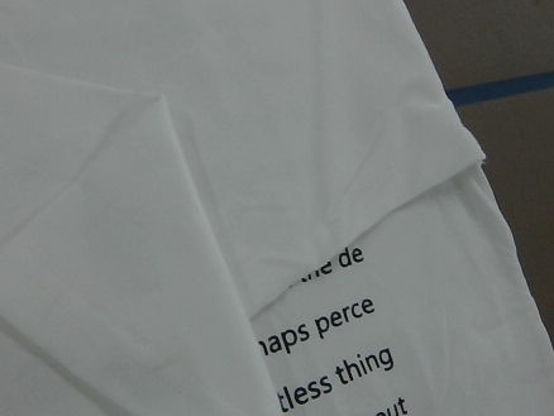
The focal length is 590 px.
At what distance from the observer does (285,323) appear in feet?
0.798

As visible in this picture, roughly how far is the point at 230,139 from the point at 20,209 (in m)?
0.088

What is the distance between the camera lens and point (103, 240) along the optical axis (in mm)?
217

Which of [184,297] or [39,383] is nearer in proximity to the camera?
[39,383]

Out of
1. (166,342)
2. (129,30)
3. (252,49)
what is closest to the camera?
(166,342)

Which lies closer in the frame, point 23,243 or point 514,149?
point 23,243

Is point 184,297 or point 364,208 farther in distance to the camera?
point 364,208

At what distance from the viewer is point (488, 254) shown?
0.302m

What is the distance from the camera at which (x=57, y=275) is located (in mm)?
207

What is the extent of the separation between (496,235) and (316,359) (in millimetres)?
125

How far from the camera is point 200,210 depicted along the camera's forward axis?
0.778ft

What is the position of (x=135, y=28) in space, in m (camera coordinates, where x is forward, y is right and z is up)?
(0.245, -0.058, 0.075)

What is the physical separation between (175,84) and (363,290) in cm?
12.3

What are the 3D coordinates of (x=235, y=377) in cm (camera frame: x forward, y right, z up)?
(22.8, -1.6, -6.5)

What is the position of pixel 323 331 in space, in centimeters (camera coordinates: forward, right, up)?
(25.1, 2.0, -5.3)

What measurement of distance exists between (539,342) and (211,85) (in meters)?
0.213

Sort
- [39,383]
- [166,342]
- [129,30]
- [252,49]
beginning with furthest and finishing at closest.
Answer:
[252,49]
[129,30]
[166,342]
[39,383]

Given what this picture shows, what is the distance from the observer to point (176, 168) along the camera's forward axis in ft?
0.776

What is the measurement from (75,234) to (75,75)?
0.205 ft

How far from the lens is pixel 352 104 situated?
28.7cm

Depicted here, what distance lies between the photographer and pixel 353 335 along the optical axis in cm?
25.7

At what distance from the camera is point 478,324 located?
29.1 centimetres

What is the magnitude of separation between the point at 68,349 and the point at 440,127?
203 millimetres
